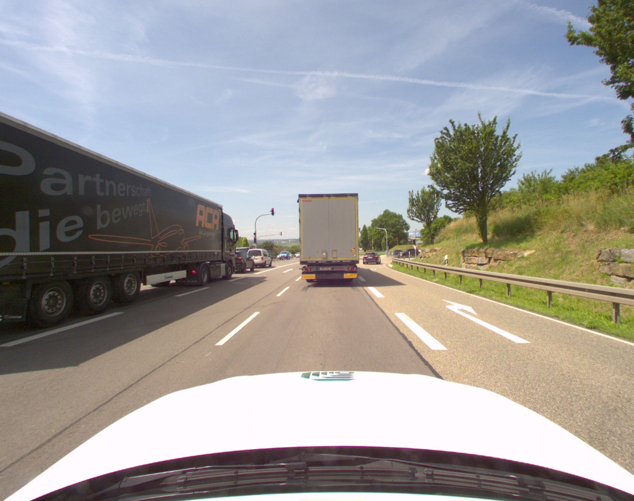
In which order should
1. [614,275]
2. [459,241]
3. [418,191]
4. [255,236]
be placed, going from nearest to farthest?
[614,275] < [459,241] < [418,191] < [255,236]

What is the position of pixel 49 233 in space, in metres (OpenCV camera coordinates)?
(-5.41, -0.33, 6.75)

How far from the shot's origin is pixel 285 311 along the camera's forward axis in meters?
8.51

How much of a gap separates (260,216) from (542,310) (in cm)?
3483

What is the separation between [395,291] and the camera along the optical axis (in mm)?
12434

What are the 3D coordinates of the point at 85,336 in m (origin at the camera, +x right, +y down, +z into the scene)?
(-4.31, 1.57, 6.18)

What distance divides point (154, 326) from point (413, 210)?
27.2 meters

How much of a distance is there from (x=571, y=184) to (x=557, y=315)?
47.6 feet

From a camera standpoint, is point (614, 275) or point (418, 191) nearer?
point (614, 275)

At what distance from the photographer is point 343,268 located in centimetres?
1401

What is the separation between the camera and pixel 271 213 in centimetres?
3954

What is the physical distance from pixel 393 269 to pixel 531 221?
1176cm

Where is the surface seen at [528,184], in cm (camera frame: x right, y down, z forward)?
(1496, -458, 2267)

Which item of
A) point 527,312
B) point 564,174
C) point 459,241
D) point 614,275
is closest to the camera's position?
point 527,312

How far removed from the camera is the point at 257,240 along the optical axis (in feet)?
131

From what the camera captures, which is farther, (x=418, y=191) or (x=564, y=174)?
(x=418, y=191)

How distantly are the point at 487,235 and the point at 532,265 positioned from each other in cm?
533

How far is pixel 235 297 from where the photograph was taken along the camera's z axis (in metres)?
11.2

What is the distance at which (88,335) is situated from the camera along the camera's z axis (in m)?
6.19

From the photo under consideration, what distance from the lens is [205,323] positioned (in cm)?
726

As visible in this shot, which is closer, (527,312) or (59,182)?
(59,182)

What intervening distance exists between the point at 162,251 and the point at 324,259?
6.17 m

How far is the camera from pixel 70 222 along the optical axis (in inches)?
284
